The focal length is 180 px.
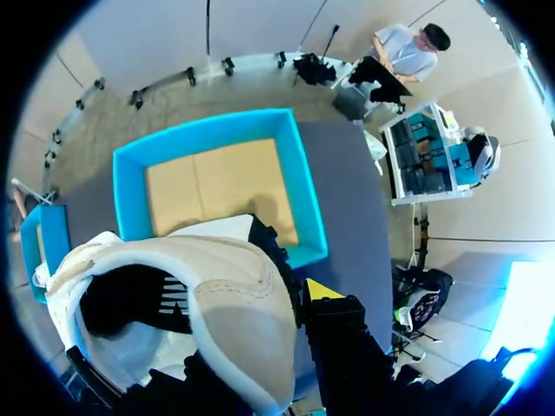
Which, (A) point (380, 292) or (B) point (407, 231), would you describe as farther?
(B) point (407, 231)

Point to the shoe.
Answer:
(173, 295)

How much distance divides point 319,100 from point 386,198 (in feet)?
3.645

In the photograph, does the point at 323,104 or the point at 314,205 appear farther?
the point at 323,104

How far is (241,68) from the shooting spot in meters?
1.191

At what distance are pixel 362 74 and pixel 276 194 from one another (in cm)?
141.8

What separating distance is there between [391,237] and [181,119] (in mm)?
2109

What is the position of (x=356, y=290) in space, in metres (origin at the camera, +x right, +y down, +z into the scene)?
(0.212, 0.246, 0.515)

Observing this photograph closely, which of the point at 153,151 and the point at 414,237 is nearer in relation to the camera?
the point at 153,151

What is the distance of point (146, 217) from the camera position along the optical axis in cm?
33.6

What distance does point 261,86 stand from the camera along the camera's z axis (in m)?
1.242

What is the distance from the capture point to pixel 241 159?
0.425 metres

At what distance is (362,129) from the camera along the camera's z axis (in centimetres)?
54.9

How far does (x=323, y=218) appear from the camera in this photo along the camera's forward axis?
1.603 ft

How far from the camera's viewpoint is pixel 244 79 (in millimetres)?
1202

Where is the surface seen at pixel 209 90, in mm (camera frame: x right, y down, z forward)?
(-645, -981, 1114)

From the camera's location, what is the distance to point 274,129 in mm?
396

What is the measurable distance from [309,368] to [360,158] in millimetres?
738
